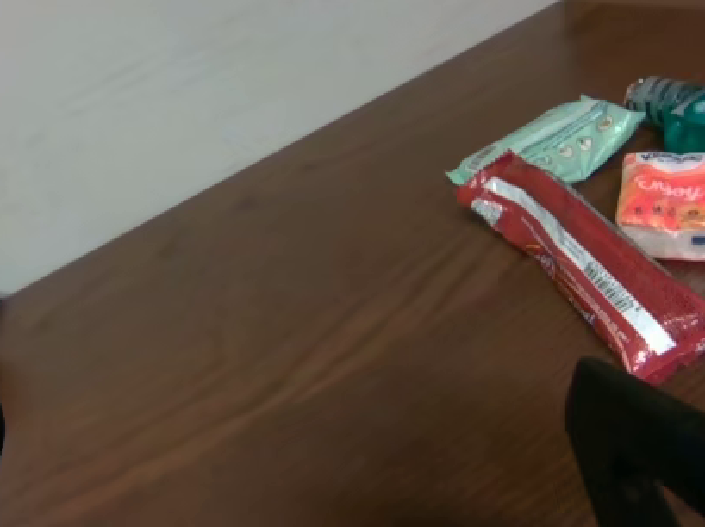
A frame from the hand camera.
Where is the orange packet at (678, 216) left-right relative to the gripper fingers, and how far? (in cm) right: 20.2 centimeters
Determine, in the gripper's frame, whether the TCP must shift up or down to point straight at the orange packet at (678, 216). down
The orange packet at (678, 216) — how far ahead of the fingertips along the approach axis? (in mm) approx. 181 millimeters
